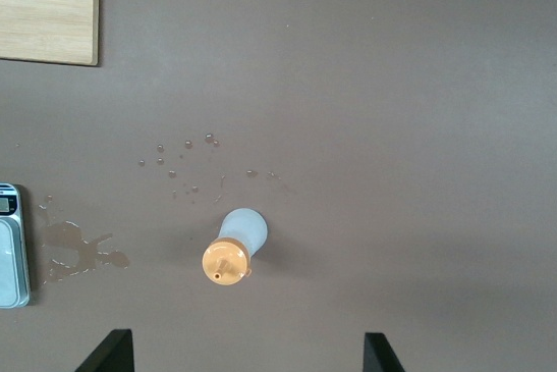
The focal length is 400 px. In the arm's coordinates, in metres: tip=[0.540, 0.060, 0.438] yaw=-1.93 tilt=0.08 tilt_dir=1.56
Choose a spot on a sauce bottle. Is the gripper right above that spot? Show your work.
Sauce bottle: at (232, 248)
Where the gripper would land: (287, 195)
Offset right in the image ≈ -0.058 m
Offset up in the image ≈ -0.039 m
Image right, in the arm's axes = (cos(yaw), sin(yaw)) = (cos(-1.93), sin(-1.93)) = (-0.352, -0.936)
Image up, in the arm's axes = (-sin(yaw), cos(yaw)) = (0.936, -0.352)
Move = offset right × image right + offset up × image up = -0.058 × (-0.352, -0.936) + (-0.039) × (0.936, -0.352) = (-0.016, 0.068) m
Goal = tip + move = (0.540, 0.060) + (-0.016, 0.068) = (0.524, 0.128) m
Distance to move = √((-0.016)² + 0.068²) = 0.070 m
Lined up (within 0.02 m)? 0.070 ≥ 0.02, so no
